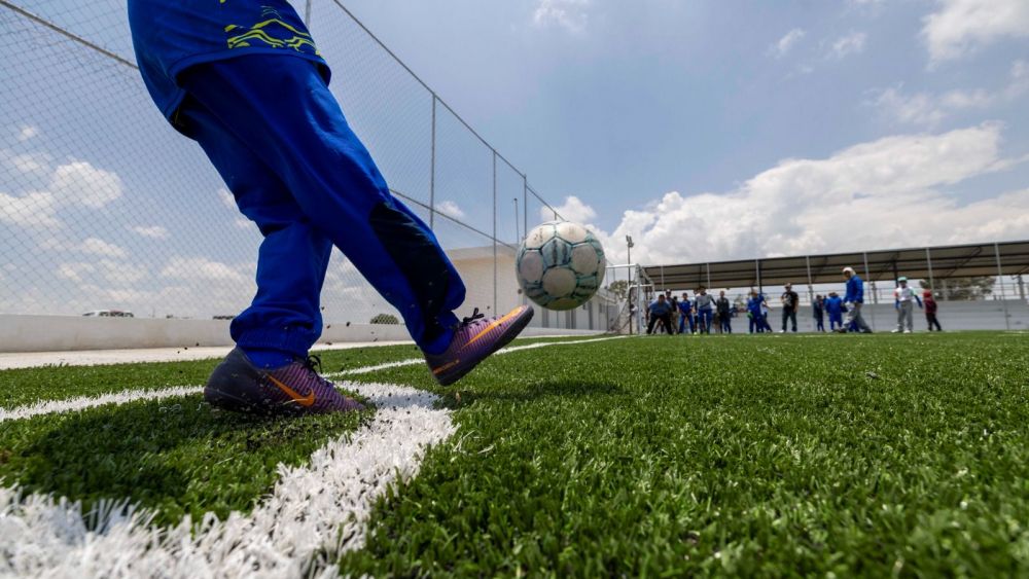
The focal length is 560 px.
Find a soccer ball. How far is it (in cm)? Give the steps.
Pixel: (560, 265)
Endpoints: (525, 293), (595, 238)
Size in the image = √((595 - 525)² + (293 - 238)²) = 89 px
True size ≈ 22.0 cm
Depth = focal length · true size / size in the image = 560 · 22.0 / 89 = 138.4 cm
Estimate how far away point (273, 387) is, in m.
0.537
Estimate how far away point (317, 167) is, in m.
0.551
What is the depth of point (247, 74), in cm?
53.7
